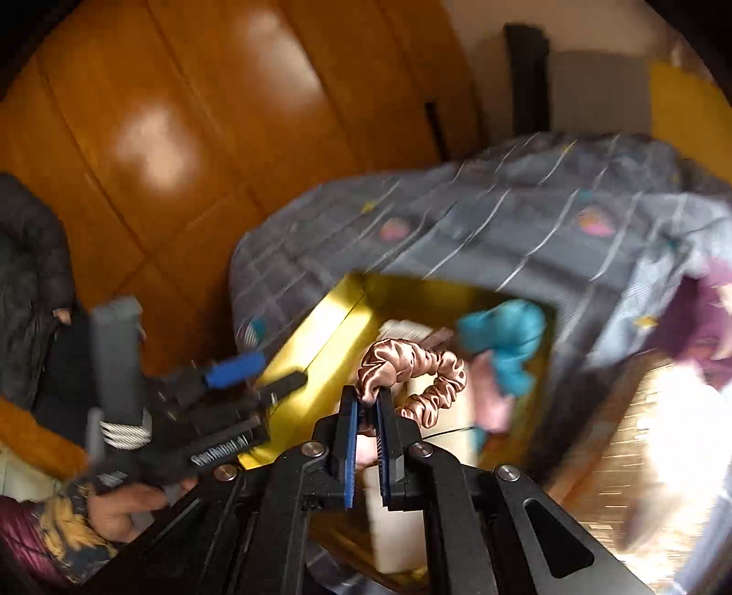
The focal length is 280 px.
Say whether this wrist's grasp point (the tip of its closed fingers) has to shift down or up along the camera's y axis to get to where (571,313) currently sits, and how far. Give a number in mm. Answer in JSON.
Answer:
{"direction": "up", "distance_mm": 44}

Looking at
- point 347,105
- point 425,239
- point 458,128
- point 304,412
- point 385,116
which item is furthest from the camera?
point 458,128

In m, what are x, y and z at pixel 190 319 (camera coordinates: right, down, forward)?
(-0.606, -0.002, 0.851)

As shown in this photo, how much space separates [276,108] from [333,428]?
3.114ft

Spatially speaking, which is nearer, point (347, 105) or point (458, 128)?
point (347, 105)

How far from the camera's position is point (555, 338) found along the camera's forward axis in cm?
20.2

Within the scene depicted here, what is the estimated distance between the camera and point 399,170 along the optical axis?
1.015 metres

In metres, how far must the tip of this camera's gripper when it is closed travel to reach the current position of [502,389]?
0.129

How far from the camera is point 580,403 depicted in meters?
0.199

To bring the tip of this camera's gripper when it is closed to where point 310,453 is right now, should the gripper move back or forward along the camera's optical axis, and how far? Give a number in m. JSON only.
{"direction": "back", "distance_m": 0.050}

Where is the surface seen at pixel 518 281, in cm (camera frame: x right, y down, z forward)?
(20.1, -5.0, 32.4)

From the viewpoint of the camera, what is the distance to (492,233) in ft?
1.312

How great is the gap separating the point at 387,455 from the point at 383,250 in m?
0.441

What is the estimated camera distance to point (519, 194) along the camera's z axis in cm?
39.9

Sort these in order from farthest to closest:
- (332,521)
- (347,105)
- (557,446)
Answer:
(347,105), (332,521), (557,446)

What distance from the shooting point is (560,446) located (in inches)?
7.28

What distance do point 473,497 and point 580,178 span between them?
62.3 centimetres

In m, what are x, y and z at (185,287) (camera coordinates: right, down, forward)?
(-0.591, -0.108, 0.797)

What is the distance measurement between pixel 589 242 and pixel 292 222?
0.730 meters

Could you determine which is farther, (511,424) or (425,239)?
(425,239)

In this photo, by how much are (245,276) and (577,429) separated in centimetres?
69.3

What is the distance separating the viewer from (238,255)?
2.539ft

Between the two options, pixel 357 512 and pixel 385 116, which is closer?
pixel 357 512

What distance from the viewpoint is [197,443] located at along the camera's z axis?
12.7cm

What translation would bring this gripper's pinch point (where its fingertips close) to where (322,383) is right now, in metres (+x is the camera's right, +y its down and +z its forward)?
(-0.057, 0.049, 0.243)

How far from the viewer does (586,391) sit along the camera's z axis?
202mm

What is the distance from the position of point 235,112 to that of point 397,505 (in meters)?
0.961
